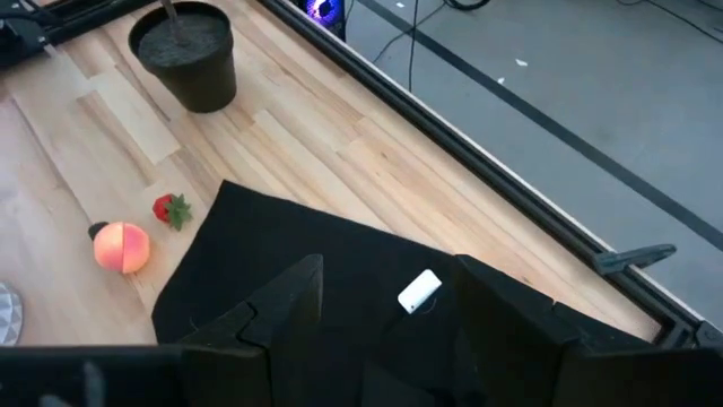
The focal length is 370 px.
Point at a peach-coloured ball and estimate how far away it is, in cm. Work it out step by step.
Location: (121, 242)
Opposite edges: (121, 222), (121, 271)
Span in pixels = 271 - 222 = 49 px
Actual span ≈ 5.1 cm
Distance from the camera = focal length · actual span / span in pixels = 370 · 5.1 / 49 = 38.5 cm
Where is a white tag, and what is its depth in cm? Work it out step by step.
Location: (425, 284)
Opposite edges: (403, 306), (434, 275)
Span in pixels = √((434 - 403)² + (306 - 275)²) = 44 px
Actual span ≈ 4.8 cm
Distance from the camera = focal length · actual span / span in pixels = 370 · 4.8 / 44 = 40.4 cm
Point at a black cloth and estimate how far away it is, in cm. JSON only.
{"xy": [260, 232], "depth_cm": 42.1}
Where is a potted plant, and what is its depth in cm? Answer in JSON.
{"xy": [179, 37], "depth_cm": 45.5}
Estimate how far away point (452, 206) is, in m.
0.45
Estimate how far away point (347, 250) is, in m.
0.41
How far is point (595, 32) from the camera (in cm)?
190.4
